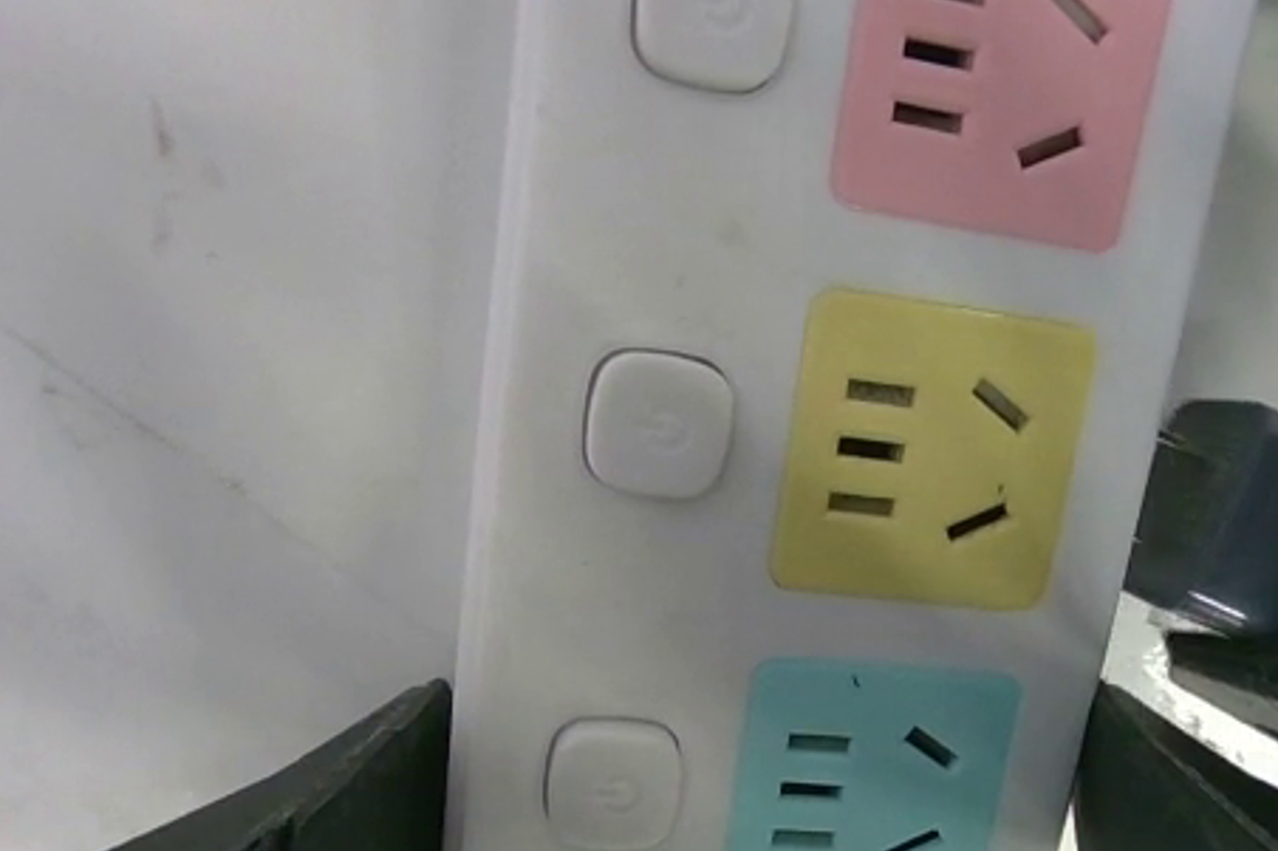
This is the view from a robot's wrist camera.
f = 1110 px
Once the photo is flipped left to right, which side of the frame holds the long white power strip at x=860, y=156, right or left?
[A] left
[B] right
A
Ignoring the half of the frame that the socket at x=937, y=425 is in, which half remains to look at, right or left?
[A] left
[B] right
A
